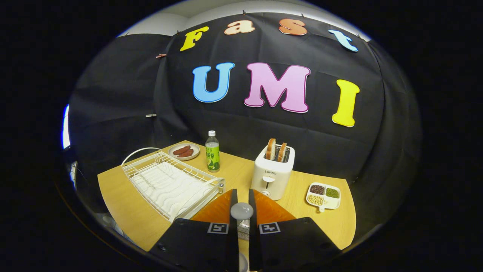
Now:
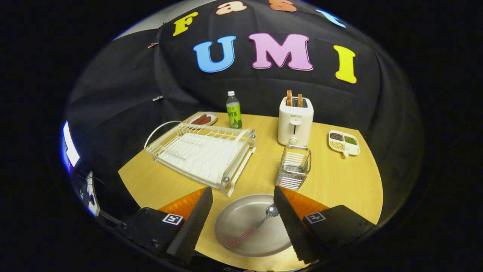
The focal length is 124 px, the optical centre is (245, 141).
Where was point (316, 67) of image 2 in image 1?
[311, 108]
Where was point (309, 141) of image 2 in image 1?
[284, 195]
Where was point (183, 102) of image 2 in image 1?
[173, 126]
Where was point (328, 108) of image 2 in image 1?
[315, 157]
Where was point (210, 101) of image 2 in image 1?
[198, 131]
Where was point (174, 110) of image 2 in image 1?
[164, 131]
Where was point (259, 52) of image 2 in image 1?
[253, 86]
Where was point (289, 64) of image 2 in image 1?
[283, 104]
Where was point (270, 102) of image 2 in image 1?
[255, 145]
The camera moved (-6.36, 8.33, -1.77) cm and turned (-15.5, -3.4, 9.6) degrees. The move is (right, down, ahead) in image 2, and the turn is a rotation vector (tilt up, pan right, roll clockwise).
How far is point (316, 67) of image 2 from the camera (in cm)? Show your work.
Match in image 1: (311, 108)
Lens distortion: too large to triangulate
Depth by eye ≈ 46.9 cm
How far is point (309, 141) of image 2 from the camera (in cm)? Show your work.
Match in image 1: (284, 195)
Lens distortion: too large to triangulate
Depth by eye ≈ 47.0 cm
